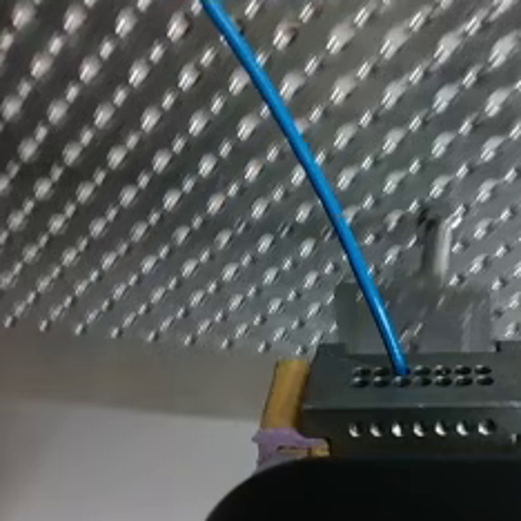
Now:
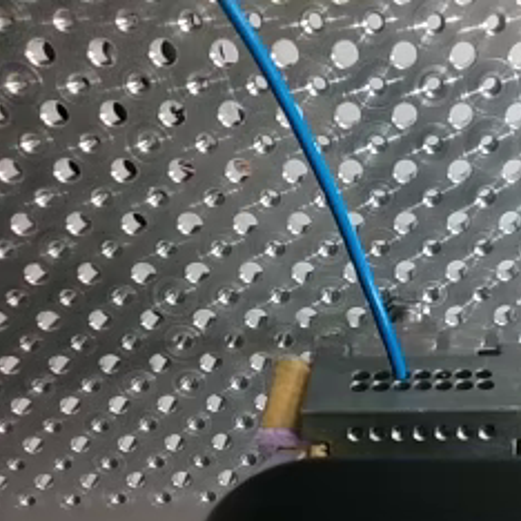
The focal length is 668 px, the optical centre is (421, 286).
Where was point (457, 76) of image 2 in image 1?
[506, 13]
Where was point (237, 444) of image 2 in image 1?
[293, 310]
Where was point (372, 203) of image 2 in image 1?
[418, 124]
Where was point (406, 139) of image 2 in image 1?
[453, 68]
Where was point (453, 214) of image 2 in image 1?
[492, 140]
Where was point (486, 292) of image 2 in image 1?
[517, 210]
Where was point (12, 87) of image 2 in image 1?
out of view
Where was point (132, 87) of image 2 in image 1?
out of view
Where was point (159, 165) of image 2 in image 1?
[229, 75]
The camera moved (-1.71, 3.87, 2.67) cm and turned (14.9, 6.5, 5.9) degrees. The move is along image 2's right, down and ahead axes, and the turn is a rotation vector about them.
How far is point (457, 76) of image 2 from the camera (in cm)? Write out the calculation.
Same point in image 1: (506, 13)
Lens distortion: small
Corrected for the turn = (506, 13) rotated by (-14.9, -6.5, -5.9) degrees = (409, 198)
Disparity in y = 198 − 76 = 122 px
Pixels from centre = 198 − 286 = -88 px
Depth = (focal length × move down − pixels from centre × move ahead) / disparity = (668 × 3.87 − (-88) × 2.67) / 122 = (2585.16 − (-234.96)) / 122 = 2820.12 / 122 = 23.1 cm
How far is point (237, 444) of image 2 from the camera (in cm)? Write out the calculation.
Same point in image 1: (293, 310)
Lens distortion: small
Corrected for the turn = (293, 310) rotated by (-14.9, -6.5, -5.9) degrees = (217, 512)
Disparity in y = 512 − 444 = 68 px
Pixels from centre = 512 − 286 = 226 px
Depth = (focal length × move down − pixels from centre × move ahead) / disparity = (668 × 3.87 − 226 × 2.67) / 68 = (2585.16 − 603.42) / 68 = 1981.74 / 68 = 29.1 cm
